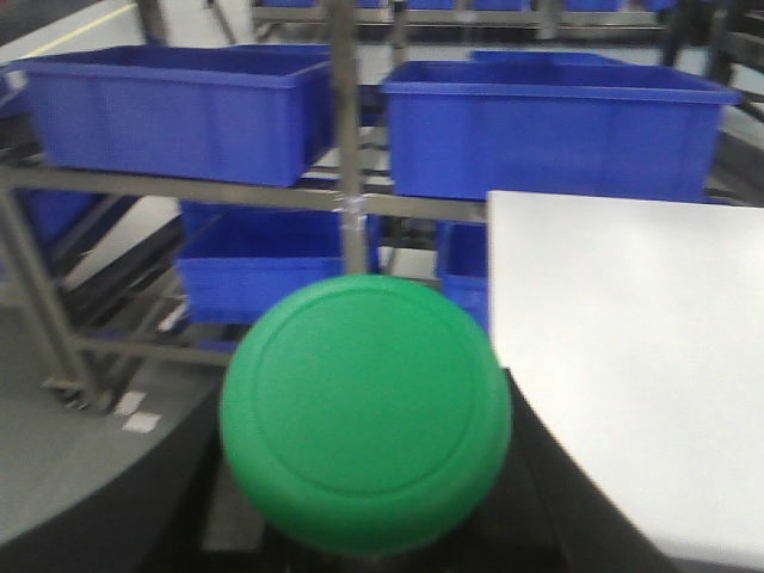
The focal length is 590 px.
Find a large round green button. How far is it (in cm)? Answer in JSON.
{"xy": [364, 414], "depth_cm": 7.6}
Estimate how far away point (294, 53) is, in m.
1.327
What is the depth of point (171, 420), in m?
1.430
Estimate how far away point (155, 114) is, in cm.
91.9
